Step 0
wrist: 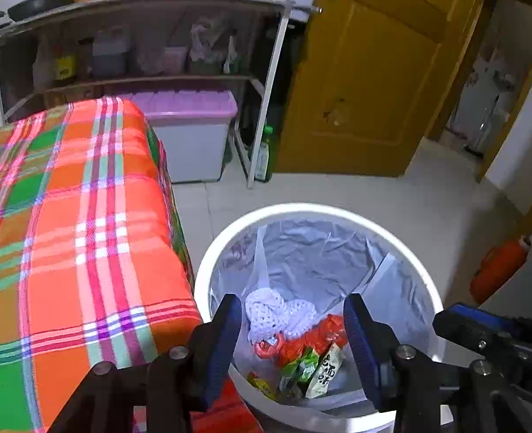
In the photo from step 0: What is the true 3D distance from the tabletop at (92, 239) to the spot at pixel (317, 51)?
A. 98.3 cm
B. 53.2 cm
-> A
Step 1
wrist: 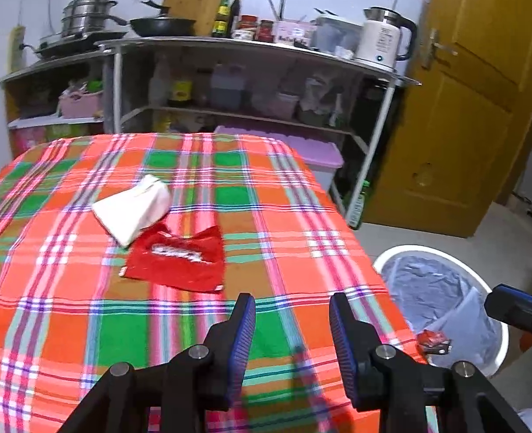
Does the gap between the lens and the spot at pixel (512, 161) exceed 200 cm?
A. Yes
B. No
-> B
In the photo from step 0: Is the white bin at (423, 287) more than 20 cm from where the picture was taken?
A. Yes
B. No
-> A
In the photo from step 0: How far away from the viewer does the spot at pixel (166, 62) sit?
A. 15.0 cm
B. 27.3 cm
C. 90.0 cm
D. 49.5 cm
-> C
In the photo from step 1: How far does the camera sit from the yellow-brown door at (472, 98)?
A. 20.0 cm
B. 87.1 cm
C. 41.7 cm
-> B
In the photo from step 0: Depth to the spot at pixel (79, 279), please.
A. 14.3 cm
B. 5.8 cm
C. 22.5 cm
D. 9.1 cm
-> A
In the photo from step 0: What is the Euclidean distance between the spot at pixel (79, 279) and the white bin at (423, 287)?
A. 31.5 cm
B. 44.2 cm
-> A
